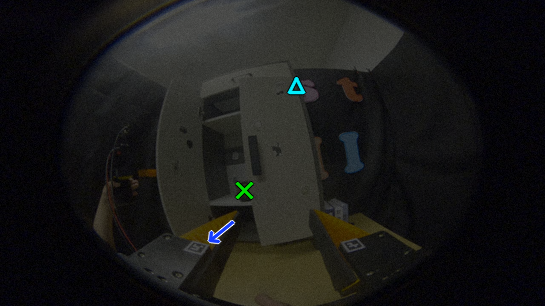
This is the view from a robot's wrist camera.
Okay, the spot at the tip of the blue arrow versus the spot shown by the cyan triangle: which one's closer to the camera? the spot at the tip of the blue arrow
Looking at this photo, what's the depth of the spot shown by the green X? 54.6 cm
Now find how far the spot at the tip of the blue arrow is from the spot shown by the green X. 48.2 cm
